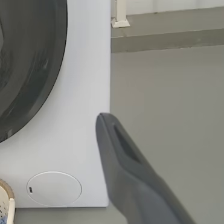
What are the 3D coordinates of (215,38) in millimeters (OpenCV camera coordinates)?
(379, -281, 1240)

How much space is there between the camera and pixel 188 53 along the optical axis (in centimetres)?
118.8

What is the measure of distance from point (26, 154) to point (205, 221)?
14.02 inches

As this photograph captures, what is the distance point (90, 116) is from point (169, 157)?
1.126 ft

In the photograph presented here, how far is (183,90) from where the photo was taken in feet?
3.252

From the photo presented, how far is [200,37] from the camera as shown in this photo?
48.42 inches

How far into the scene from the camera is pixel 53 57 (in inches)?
14.41

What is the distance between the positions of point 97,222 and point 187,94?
1.667ft

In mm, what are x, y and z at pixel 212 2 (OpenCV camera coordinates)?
(416, -469, 1375)

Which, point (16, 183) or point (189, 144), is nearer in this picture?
point (16, 183)

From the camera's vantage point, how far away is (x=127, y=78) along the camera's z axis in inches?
41.22

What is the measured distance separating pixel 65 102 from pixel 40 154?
0.122 m

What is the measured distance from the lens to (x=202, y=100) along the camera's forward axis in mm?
957

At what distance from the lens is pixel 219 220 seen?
65.1 centimetres

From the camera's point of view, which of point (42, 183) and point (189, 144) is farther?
point (189, 144)

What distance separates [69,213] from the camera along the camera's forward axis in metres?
0.634

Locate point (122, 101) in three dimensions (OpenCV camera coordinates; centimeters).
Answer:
(2.9, -3.4, 94.3)

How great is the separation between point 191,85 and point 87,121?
1.986 feet

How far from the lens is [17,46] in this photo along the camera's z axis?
0.361 meters

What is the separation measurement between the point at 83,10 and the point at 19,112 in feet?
0.540
